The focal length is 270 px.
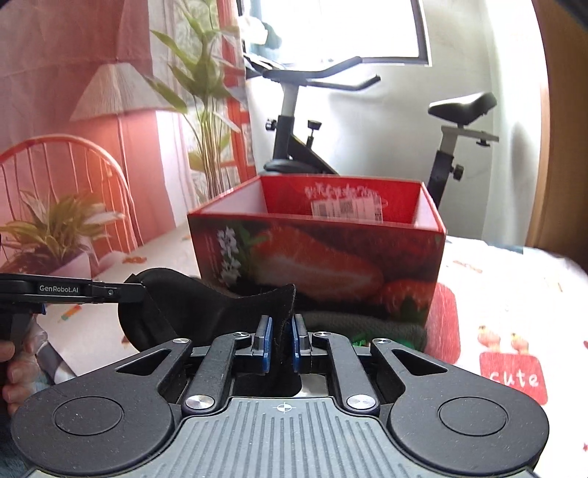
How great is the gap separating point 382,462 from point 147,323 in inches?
10.23

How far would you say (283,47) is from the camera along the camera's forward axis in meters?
1.231

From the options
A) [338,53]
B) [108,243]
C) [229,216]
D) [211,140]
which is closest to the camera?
[229,216]

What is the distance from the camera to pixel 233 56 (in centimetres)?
73.9

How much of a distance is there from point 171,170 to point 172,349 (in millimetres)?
680

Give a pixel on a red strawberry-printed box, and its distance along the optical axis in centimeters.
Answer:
[331, 265], 30.0 centimeters

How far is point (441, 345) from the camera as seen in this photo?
273 mm

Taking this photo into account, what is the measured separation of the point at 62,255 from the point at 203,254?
1.083 feet

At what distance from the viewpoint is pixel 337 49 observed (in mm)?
1114

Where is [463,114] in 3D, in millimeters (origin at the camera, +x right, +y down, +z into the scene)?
(569, -441, 628)

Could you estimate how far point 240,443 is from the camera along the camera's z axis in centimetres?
4.4

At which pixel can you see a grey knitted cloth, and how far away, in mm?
(371, 329), 256 mm

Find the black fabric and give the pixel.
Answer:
[221,305]

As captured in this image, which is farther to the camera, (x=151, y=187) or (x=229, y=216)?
(x=151, y=187)

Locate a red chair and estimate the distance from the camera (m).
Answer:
[63, 173], 0.390 m

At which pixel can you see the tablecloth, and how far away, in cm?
(515, 294), 31.8 cm

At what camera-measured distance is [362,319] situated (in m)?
0.265

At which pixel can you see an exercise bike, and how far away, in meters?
(283,135), 0.995 meters

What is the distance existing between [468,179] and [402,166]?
32.0 centimetres

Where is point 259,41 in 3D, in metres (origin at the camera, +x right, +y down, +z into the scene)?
(-0.116, -1.166, 1.149)

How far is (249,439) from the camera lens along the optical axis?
0.149 ft

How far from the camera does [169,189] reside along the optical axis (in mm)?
667

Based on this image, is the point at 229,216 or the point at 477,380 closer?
the point at 477,380
